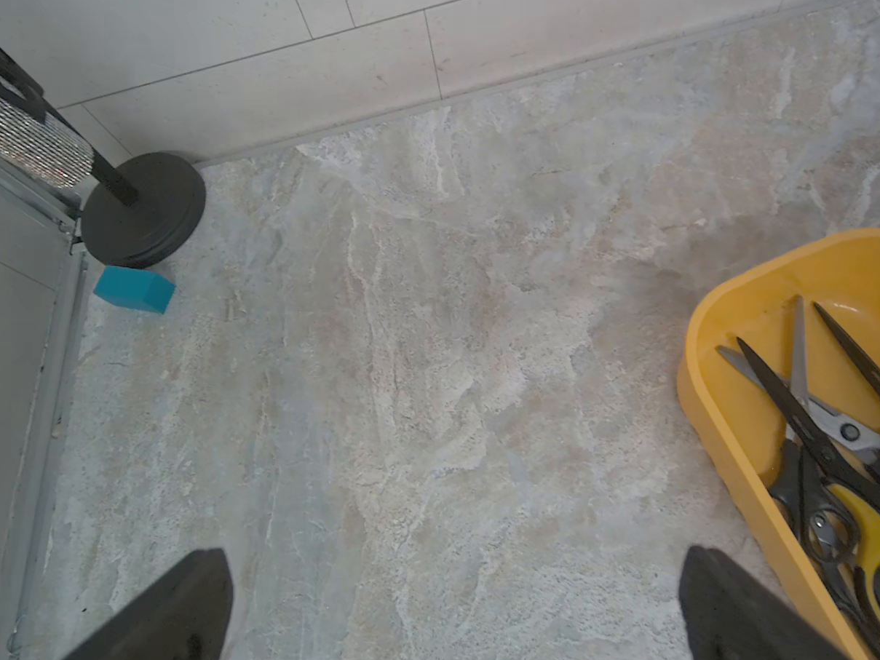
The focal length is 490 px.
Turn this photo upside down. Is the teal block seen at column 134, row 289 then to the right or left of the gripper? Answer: Right.
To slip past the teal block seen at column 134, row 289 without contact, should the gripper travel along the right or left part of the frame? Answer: Right.
